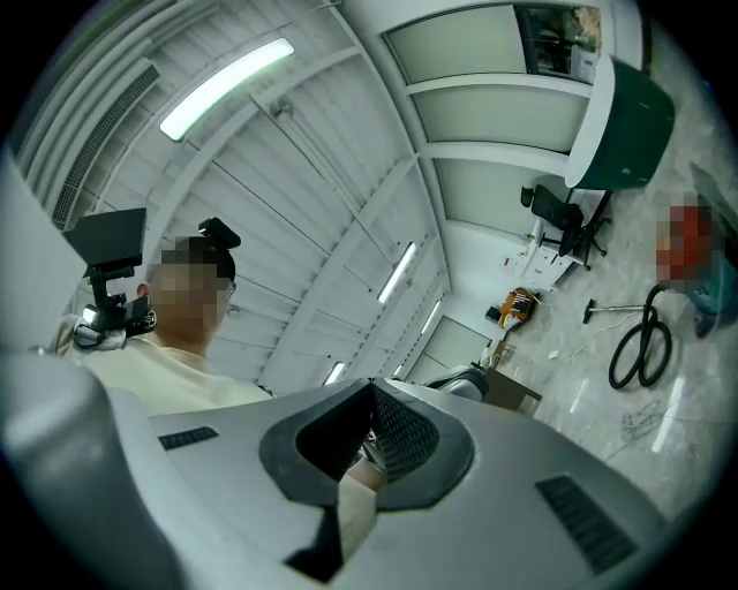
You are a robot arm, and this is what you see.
Operator: Depth-wise, the spot at pixel 376,154 or the spot at pixel 262,251: which comes first?
Robot: spot at pixel 262,251
Operator: what is distance of the spot at pixel 385,358 to the camera
(in centimetres)
Robot: 483
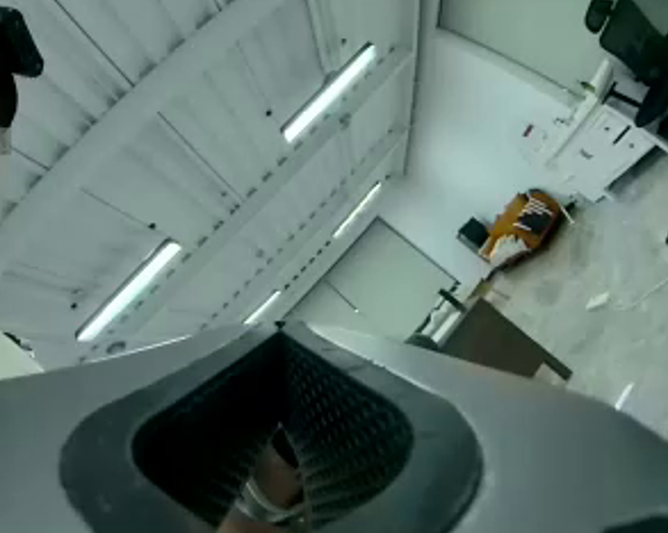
Operator: Depth-wise, the spot at pixel 55,69 or the spot at pixel 484,228: which comes first?
Robot: spot at pixel 55,69
Operator: what is distance of the spot at pixel 532,263 to the camera
(in centimetres)
Robot: 457
